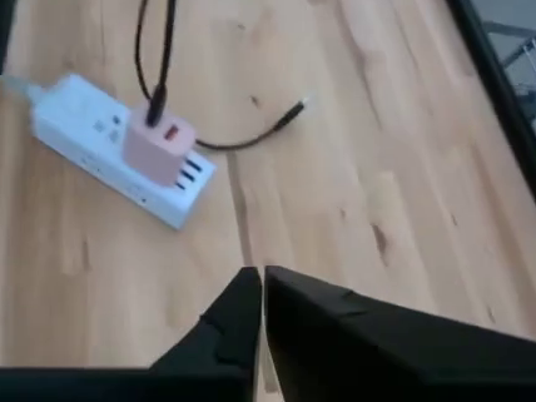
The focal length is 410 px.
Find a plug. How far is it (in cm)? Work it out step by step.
Position in the image: (158, 145)
Opposite edges: (127, 131), (186, 159)
Apparent size = √((186 - 127)² + (159 - 131)²) = 65 px
Actual size ≈ 3.9 cm
Depth = focal length · actual size / apparent size = 410 · 3.9 / 65 = 24.6 cm
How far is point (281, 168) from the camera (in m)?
0.366
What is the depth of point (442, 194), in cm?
41.3
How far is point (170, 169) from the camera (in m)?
0.264
